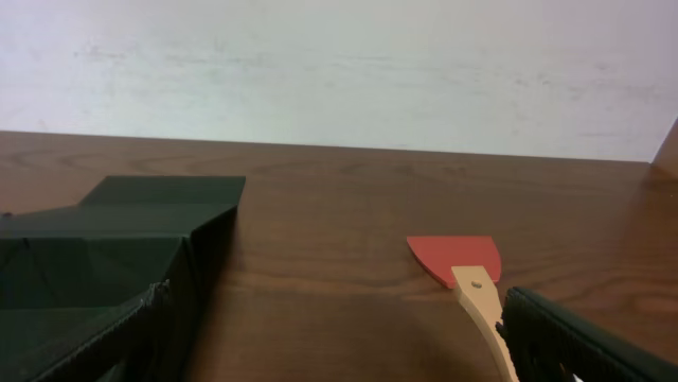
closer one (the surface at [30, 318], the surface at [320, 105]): the surface at [30, 318]
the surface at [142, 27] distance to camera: 0.531 m
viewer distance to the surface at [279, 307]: 0.308 m
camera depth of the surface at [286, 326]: 0.290 m
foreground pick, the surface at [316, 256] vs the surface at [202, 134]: the surface at [316, 256]
